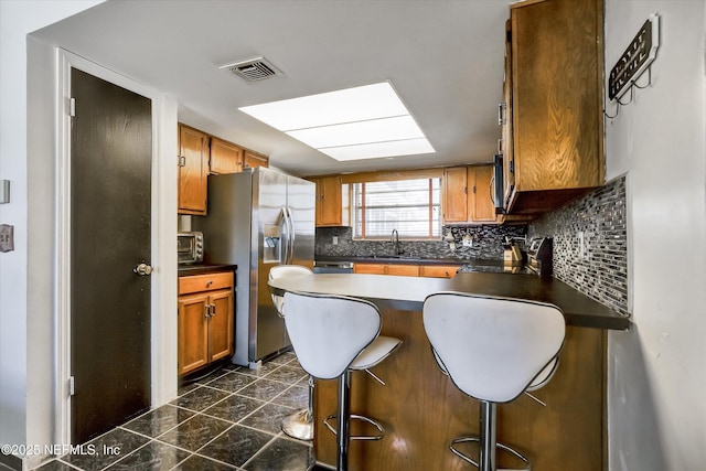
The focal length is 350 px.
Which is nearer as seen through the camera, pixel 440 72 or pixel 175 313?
pixel 440 72

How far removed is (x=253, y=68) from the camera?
1966 mm

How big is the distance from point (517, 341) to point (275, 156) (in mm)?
3495

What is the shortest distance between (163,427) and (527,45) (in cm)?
269

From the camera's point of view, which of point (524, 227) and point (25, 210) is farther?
point (524, 227)

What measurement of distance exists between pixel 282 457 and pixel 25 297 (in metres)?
1.50

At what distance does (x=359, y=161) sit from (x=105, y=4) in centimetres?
292

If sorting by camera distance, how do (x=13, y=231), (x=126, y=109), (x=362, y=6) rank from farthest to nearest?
1. (x=126, y=109)
2. (x=13, y=231)
3. (x=362, y=6)

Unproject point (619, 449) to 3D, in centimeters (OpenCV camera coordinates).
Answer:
(87, 70, 113)

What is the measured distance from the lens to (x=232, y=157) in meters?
3.50

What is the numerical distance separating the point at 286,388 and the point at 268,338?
69 cm

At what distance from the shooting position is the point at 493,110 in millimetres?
2564

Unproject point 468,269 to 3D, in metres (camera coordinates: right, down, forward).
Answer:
(0.99, 0.29, 2.97)

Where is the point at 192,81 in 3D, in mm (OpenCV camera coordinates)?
(-996, -958, 2146)

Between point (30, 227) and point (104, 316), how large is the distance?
2.00 ft

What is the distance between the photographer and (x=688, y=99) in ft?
2.34

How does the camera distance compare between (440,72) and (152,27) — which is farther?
(440,72)

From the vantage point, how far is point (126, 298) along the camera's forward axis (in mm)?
2137

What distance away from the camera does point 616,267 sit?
115 centimetres

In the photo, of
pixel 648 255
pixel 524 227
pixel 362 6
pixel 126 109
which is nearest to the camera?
pixel 648 255

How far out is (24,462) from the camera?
167 centimetres

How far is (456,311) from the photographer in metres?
1.05

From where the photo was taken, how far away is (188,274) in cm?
265
